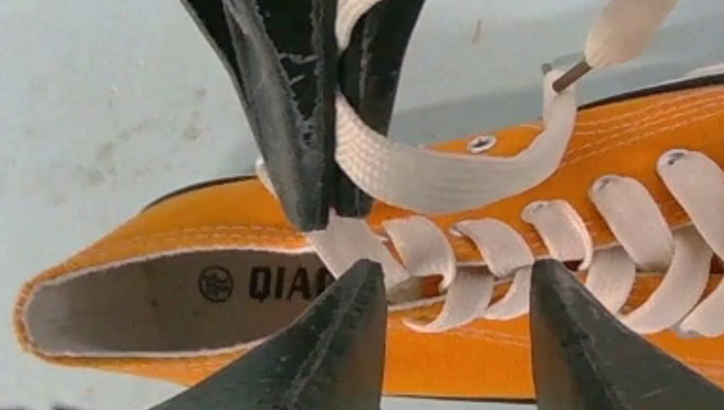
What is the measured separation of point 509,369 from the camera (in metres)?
0.203

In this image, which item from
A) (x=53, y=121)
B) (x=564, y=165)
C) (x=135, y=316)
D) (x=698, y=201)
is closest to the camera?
(x=698, y=201)

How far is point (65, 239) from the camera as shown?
300 millimetres

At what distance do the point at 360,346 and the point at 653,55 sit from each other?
14.4cm

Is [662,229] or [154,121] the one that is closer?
[662,229]

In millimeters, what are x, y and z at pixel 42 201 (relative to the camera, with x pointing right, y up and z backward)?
(-112, 2, -302)

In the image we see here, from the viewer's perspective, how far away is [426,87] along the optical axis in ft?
0.821

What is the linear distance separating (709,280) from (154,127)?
18.9 cm

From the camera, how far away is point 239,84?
135 mm

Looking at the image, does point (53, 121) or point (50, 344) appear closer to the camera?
point (50, 344)

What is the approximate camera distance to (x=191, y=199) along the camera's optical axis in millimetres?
228

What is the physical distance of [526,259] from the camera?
0.581 ft

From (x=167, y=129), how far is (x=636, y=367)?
220 mm

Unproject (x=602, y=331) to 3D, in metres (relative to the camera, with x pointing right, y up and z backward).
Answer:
(0.031, -0.017, -0.104)

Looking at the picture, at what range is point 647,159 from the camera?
0.186m

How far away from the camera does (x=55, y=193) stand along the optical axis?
0.300 meters

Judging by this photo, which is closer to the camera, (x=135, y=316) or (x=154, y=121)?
(x=135, y=316)

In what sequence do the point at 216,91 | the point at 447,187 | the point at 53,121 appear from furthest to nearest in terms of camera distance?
the point at 53,121 > the point at 216,91 > the point at 447,187

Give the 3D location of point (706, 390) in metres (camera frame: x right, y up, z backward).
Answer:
(0.037, -0.020, -0.084)

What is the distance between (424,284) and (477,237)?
0.016 meters

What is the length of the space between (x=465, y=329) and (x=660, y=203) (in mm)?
53

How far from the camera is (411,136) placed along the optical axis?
25.2 centimetres

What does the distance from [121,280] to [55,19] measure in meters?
0.109
